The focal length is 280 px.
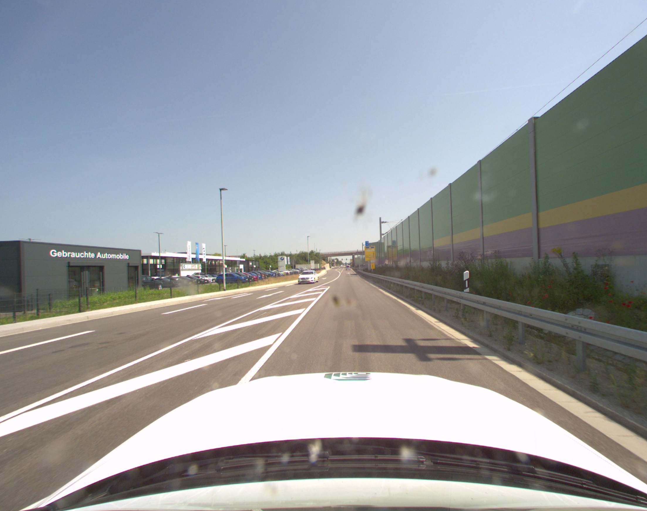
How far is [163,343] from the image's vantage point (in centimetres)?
640

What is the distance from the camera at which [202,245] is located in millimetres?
60686

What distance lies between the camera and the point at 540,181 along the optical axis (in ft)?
29.0

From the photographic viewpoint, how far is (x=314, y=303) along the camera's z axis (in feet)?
39.6

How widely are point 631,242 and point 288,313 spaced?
907 centimetres

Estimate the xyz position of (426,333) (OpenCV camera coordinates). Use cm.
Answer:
(228, 170, 605)

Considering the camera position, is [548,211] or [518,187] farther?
[518,187]

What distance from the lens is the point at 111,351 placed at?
5.99 metres

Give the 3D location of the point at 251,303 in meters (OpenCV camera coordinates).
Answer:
(-3.33, 2.25, 13.70)

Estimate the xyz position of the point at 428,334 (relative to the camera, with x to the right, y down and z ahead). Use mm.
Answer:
(2357, 1721, 6116)

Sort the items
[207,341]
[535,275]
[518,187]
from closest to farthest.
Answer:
[207,341] < [535,275] < [518,187]

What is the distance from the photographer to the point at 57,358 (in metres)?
5.74

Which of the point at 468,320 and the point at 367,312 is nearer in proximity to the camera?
the point at 468,320

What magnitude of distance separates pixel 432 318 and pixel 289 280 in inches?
1242

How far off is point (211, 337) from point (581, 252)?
982 centimetres

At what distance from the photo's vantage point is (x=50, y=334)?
8.67 m

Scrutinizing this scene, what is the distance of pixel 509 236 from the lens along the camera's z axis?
10.6 m

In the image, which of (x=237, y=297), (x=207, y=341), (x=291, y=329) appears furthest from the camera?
(x=237, y=297)

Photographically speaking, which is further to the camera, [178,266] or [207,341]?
[178,266]

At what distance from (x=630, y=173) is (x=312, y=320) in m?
8.25

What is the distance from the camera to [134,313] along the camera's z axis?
12907mm

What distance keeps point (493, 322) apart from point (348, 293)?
1033cm

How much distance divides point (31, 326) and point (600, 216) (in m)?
17.3
